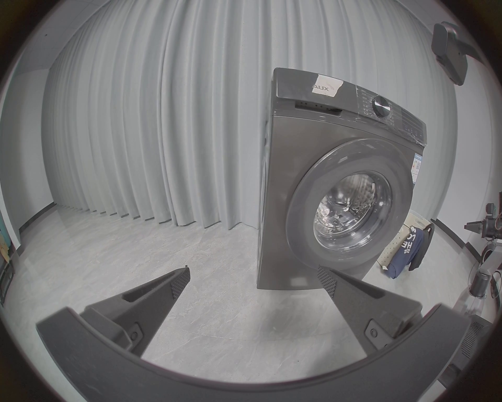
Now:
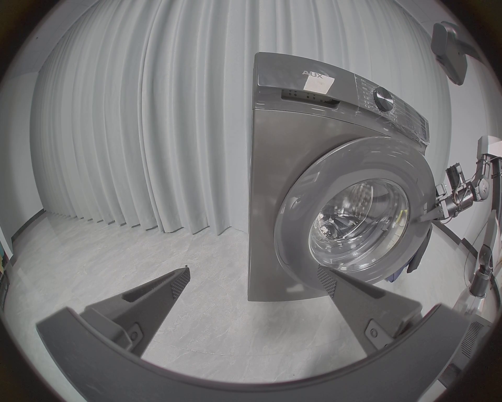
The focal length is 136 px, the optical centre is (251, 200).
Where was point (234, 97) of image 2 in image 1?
[248, 100]
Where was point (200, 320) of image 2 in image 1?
[211, 306]
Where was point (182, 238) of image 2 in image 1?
[195, 231]
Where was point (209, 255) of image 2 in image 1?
[221, 247]
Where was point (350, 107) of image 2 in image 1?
[351, 114]
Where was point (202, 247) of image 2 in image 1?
[214, 239]
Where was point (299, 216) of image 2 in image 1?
[308, 205]
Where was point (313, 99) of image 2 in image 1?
[320, 107]
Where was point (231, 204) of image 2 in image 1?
[243, 199]
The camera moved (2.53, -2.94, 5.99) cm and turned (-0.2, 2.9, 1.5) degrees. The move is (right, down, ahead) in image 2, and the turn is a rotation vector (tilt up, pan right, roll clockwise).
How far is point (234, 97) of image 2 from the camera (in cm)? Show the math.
Match in image 1: (248, 100)
Lens distortion: too large to triangulate
Depth by eye ≈ 62.1 cm
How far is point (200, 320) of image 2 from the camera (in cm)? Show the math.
Match in image 1: (211, 306)
Lens distortion: too large to triangulate
Depth by eye ≈ 44.2 cm
